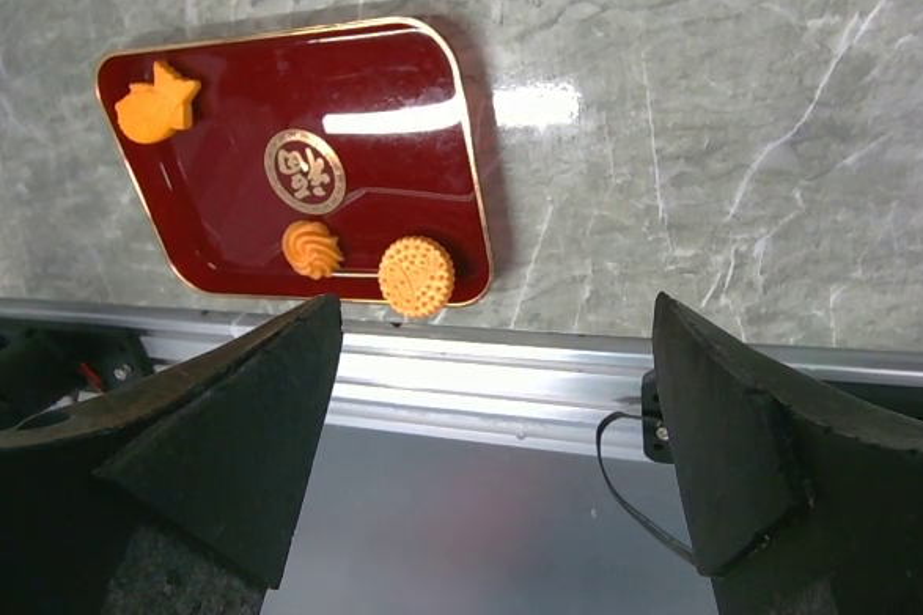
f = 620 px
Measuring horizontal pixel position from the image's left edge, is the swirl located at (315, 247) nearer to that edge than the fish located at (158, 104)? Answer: no
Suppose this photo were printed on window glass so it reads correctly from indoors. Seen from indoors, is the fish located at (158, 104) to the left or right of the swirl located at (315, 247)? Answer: left
